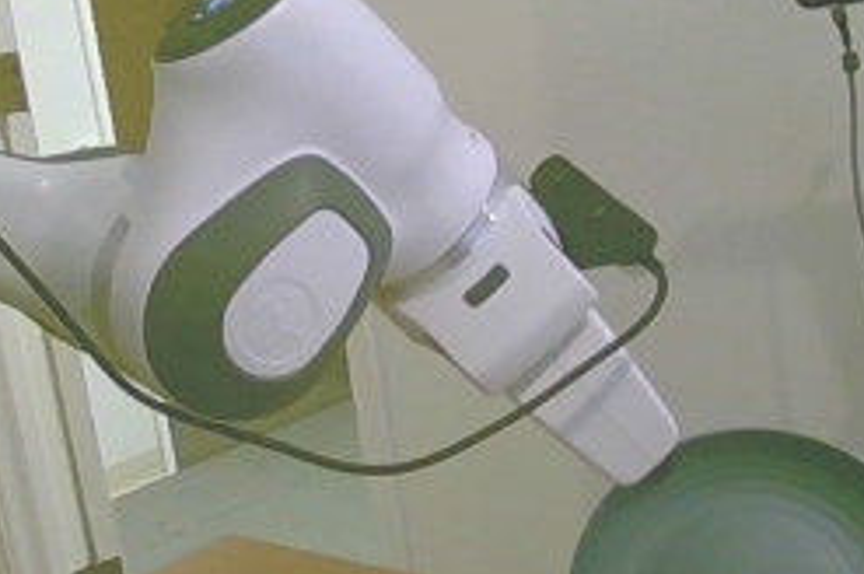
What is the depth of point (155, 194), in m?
0.525
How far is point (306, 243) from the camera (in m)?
0.518
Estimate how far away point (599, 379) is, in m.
0.570
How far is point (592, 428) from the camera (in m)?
0.578
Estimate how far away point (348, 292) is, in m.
0.533
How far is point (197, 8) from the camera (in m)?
0.543
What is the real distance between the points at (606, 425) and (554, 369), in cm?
3.4
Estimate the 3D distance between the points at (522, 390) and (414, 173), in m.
0.101
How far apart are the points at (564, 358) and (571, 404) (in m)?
0.019
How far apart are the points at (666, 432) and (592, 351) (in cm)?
5.4
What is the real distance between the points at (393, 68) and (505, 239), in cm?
8.8
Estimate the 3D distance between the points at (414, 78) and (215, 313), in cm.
13.0
